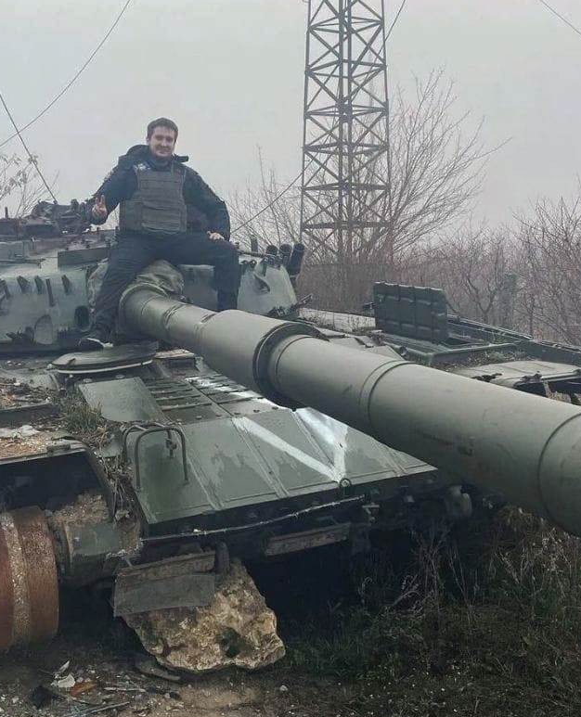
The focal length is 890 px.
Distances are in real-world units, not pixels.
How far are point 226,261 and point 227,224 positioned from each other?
0.54 m

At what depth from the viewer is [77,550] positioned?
428 centimetres

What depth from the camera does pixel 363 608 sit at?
5.02 metres

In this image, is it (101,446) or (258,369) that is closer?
(258,369)

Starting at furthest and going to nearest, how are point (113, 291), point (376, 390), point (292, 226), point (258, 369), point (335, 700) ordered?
1. point (292, 226)
2. point (113, 291)
3. point (335, 700)
4. point (258, 369)
5. point (376, 390)

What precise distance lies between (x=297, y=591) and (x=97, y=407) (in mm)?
1629

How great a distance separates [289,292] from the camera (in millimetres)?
7653

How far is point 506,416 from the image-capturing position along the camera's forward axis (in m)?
2.34

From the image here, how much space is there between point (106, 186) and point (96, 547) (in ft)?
9.54

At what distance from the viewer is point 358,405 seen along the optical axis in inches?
112

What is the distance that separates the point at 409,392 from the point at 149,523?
1.93 meters

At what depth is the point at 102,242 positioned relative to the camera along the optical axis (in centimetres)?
753

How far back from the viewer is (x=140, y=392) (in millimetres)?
5401

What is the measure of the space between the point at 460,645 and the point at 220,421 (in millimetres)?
1681

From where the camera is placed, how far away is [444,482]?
16.0ft

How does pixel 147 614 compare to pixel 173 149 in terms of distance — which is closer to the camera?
pixel 147 614

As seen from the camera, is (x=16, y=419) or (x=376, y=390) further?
(x=16, y=419)

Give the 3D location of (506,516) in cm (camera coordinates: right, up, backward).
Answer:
(134, -97, -573)

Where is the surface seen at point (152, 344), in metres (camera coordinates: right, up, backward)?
(-0.98, 0.10, -6.26)

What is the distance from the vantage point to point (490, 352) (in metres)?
6.45

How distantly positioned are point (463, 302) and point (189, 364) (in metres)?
8.37

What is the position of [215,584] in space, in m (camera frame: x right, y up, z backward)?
(-0.38, -1.12, -4.51)

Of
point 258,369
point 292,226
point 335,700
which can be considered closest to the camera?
point 258,369
